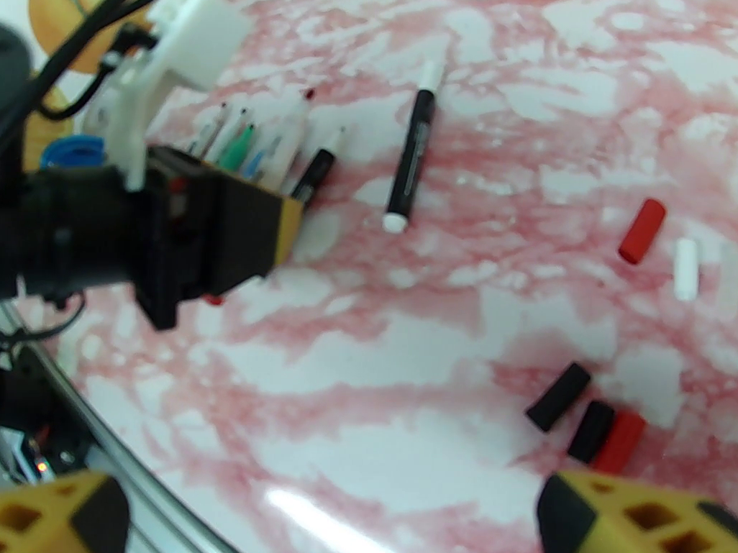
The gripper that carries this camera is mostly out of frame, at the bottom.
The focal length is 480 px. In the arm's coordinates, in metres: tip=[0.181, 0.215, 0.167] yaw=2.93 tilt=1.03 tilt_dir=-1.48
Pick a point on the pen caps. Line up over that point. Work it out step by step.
Pen caps: at (642, 231)
Spot straight below the gripper: (482, 503)
Offset right in the image ≈ 0.113 m
Offset up in the image ≈ 0.126 m
Image right, in the arm's axes = (cos(yaw), sin(yaw)) = (cos(2.93), sin(2.93)) = (-0.978, 0.210)
Image up, in the arm's axes = (-sin(yaw), cos(yaw)) = (-0.210, -0.978)
Move = offset right × image right + offset up × image up = 0.113 × (-0.978, 0.210) + 0.126 × (-0.210, -0.978) = (-0.137, -0.099) m
Target = tip + move = (0.181, 0.215) + (-0.137, -0.099) = (0.044, 0.116) m
Length of the move = √((-0.137)² + (-0.099)²) = 0.169 m
Lined up to begin with (within 0.02 m)? 0.169 ≥ 0.02, so no
